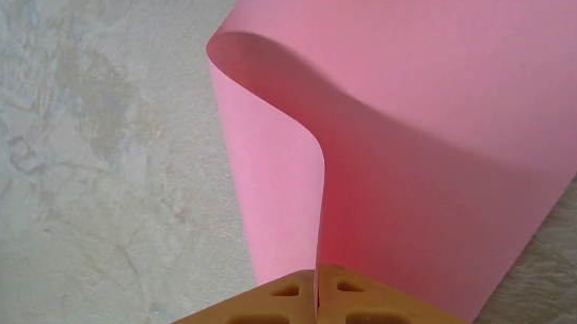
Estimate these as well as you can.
Operator: Lateral shift needed to align the end effector with the pink paper sheet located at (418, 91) in metres? Positive means left.
Robot: -0.022
Operator: What forward advance puts the fingertips level with the pink paper sheet in metres?
Robot: 0.022
